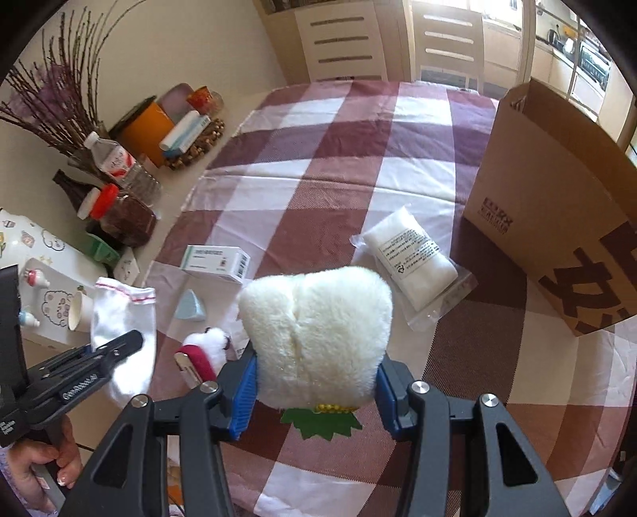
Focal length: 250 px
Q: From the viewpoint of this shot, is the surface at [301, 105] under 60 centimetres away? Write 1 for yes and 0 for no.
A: 1
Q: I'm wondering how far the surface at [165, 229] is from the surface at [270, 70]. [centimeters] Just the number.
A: 106.8
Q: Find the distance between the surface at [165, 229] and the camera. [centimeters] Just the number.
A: 38.1
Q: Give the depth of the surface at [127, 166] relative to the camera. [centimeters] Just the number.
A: 33.4
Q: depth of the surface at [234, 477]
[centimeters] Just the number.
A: 20.1
